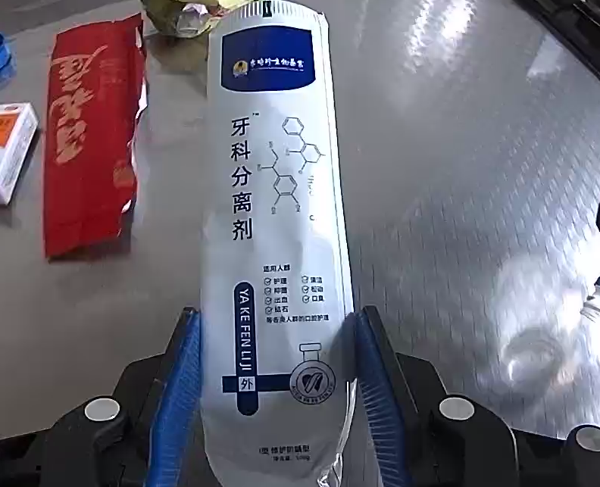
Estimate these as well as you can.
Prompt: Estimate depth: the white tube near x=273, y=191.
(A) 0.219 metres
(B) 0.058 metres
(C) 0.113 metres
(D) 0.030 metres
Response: C

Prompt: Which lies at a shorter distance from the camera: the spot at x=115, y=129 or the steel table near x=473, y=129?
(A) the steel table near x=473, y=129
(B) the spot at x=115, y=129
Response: B

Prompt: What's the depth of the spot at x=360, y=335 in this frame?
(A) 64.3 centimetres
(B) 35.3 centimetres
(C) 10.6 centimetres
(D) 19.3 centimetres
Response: C

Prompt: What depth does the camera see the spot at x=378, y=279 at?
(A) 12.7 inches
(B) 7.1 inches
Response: B

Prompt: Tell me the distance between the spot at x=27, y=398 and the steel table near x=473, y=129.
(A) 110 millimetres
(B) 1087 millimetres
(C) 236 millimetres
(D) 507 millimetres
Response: C

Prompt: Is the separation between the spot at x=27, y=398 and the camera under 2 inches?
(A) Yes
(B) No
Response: B

